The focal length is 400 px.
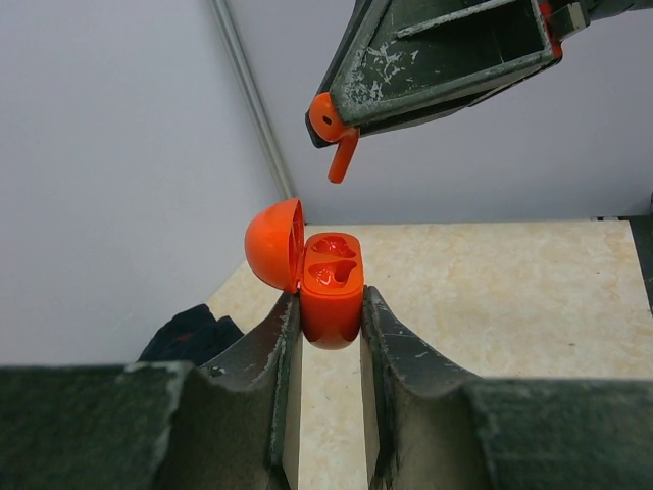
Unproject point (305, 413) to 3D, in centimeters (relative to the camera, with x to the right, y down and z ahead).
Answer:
(-3.3, 21.1, 49.8)

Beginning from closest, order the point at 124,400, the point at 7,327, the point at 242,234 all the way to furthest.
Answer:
the point at 124,400 < the point at 7,327 < the point at 242,234

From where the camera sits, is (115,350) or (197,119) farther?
(197,119)

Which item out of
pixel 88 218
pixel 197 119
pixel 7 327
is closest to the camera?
pixel 7 327

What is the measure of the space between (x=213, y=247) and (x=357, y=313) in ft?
2.365

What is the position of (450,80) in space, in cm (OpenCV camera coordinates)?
(4.0, -5.5, 13.2)

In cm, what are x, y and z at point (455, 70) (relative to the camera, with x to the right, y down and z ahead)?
(4.2, -5.9, 13.4)

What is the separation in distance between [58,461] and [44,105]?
2.108 ft

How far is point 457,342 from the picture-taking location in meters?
0.525

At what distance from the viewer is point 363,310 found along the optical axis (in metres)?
0.128

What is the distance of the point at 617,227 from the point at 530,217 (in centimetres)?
16.1

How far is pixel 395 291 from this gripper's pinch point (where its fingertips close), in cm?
51.1

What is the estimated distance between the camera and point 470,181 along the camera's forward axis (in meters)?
0.781

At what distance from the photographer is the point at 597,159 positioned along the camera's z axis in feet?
2.184

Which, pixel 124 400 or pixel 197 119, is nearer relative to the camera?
pixel 124 400

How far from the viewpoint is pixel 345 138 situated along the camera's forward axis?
0.421 ft

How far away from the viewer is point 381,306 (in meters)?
0.127

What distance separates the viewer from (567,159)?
0.685 metres

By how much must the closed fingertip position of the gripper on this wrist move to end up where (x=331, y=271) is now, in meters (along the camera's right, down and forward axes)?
(-0.001, -0.011, -0.021)

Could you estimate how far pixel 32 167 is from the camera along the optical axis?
1.682 feet

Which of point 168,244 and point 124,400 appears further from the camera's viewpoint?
point 168,244

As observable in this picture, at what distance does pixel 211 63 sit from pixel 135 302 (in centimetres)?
47.5

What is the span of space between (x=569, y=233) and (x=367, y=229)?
0.369m

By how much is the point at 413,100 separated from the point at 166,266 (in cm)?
66.2

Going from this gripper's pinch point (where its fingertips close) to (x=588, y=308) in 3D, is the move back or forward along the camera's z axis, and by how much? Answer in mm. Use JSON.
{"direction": "forward", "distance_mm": 363}

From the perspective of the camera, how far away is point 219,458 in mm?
51

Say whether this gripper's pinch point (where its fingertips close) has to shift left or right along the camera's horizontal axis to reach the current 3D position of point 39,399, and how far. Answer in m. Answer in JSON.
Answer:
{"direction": "left", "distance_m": 0.025}
